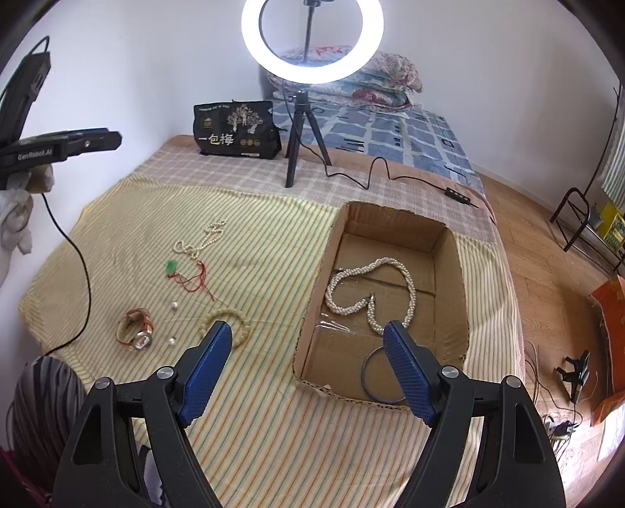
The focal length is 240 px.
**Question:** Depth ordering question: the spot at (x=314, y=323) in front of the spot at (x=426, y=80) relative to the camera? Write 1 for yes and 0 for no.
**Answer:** 1

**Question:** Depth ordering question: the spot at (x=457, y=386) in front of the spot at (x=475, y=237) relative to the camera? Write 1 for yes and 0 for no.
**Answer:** 1

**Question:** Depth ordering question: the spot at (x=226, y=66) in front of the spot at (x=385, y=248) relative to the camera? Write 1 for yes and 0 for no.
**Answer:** 0

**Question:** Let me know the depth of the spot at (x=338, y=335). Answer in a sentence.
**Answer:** That's 26.9 cm.

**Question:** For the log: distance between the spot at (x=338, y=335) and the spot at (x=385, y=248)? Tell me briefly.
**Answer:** 16.0 cm

